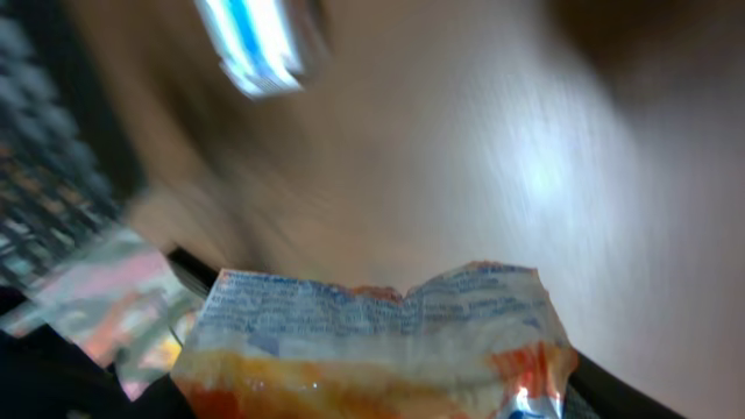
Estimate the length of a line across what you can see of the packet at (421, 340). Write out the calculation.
Physical span ~ 7.3 cm
Endpoints: (185, 344), (567, 339)
Span in the image = sqrt((567 - 185)**2 + (344 - 339)**2) = 382 px
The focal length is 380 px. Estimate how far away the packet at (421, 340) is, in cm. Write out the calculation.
Depth = focal length * physical span / span in the image = 380 * 7.3 / 382 = 7.3 cm
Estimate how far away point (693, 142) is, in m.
0.114
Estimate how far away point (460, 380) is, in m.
0.066
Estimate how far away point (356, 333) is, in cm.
7.3
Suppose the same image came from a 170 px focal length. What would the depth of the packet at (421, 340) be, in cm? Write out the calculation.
Depth = focal length * physical span / span in the image = 170 * 7.3 / 382 = 3.2 cm
